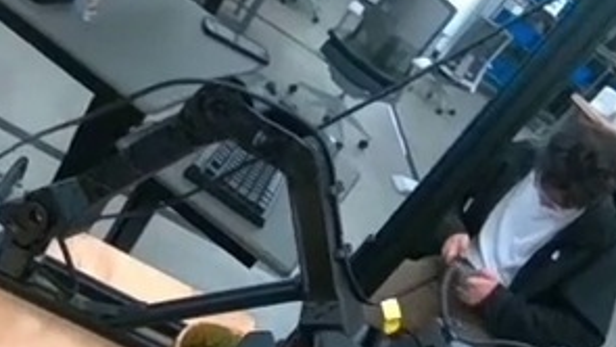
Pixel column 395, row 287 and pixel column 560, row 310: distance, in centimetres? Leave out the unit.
45.8
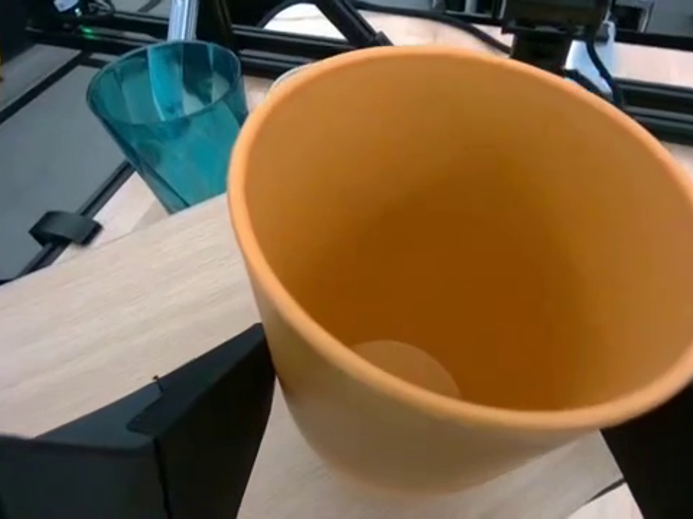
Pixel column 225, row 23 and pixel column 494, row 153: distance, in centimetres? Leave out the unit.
51.8
